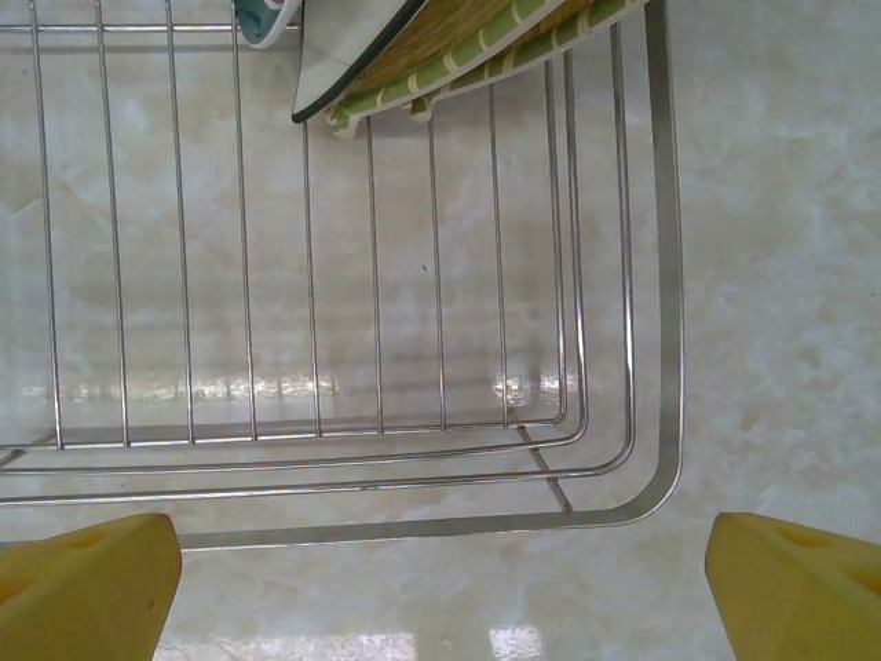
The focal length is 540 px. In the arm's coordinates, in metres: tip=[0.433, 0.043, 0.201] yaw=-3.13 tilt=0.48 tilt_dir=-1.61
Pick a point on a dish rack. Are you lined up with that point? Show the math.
Dish rack: at (395, 427)
Spot straight below the gripper: (430, 413)
Error right in the picture ≈ -0.018 m
Error up in the picture ≈ -0.008 m
Picture right, in the arm's axes = (cos(yaw), sin(yaw)) = (cos(-3.13), sin(-3.13)) = (-1.000, -0.012)
Picture up, in the arm's axes = (-sin(yaw), cos(yaw)) = (0.012, -1.000)
Move = error right × picture right + error up × picture up = -0.018 × (-1.000, -0.012) + (-0.008) × (0.012, -1.000) = (0.018, 0.008) m
Goal = tip + move = (0.433, 0.043) + (0.018, 0.008) = (0.451, 0.051) m
Length of the move = √(0.018² + 0.008²) = 0.01970 m
Lined up (within 0.02 m)? 0.01970 < 0.02, so yes
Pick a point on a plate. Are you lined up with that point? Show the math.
Plate: at (347, 33)
Spot straight below the gripper: (430, 413)
Error right in the picture ≈ -0.032 m
Error up in the picture ≈ 0.151 m
Picture right, in the arm's axes = (cos(yaw), sin(yaw)) = (cos(-3.13), sin(-3.13)) = (-1.000, -0.012)
Picture up, in the arm's axes = (-sin(yaw), cos(yaw)) = (0.012, -1.000)
Move = error right × picture right + error up × picture up = -0.032 × (-1.000, -0.012) + 0.151 × (0.012, -1.000) = (0.034, -0.151) m
Goal = tip + move = (0.433, 0.043) + (0.034, -0.151) = (0.467, -0.108) m
Length of the move = √(0.034² + (-0.151)²) = 0.155 m
Lined up (within 0.02 m)? 0.155 ≥ 0.02, so no
